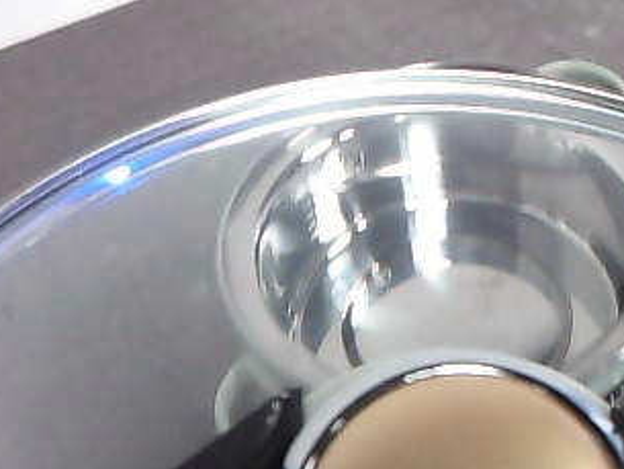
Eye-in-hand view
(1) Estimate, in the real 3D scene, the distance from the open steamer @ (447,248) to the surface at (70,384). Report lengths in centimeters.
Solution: It's about 41.4 cm.
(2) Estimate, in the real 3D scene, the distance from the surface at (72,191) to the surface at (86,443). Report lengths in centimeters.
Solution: It's about 41.2 cm.
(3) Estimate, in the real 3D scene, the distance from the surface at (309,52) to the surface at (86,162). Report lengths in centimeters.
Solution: It's about 62.3 cm.
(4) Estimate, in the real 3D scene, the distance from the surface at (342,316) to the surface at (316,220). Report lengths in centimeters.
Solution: It's about 2.1 cm.
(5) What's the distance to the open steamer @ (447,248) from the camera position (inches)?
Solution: About 7.8 in.
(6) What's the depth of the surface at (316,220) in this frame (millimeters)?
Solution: Roughly 197 mm from the viewpoint.
